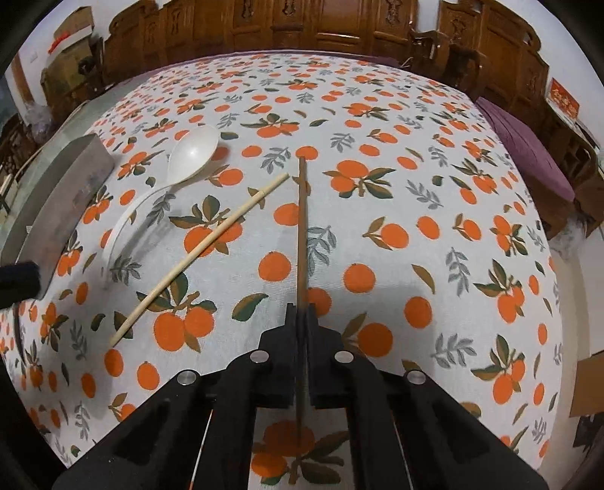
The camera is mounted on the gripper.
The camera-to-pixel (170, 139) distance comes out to 23 centimeters.
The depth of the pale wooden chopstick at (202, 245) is 15 centimeters.
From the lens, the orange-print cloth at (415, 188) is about 18 centimeters away.
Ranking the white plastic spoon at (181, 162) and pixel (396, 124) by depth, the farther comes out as pixel (396, 124).
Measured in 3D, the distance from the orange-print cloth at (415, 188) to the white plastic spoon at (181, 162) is 21 centimeters.
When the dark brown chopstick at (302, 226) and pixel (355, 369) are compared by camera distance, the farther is the dark brown chopstick at (302, 226).
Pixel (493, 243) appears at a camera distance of 16 centimeters.
